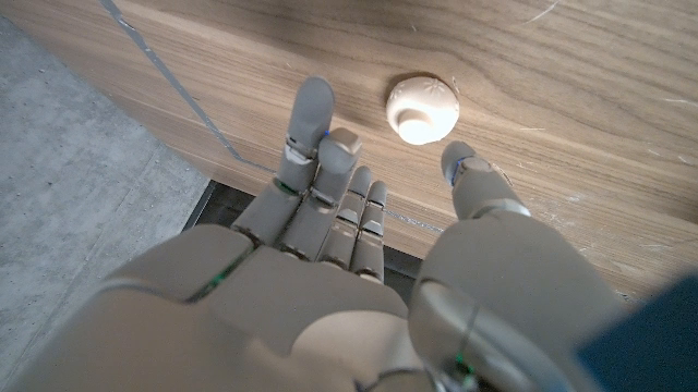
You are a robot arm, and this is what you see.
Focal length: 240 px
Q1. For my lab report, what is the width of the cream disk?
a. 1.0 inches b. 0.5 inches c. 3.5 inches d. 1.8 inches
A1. d

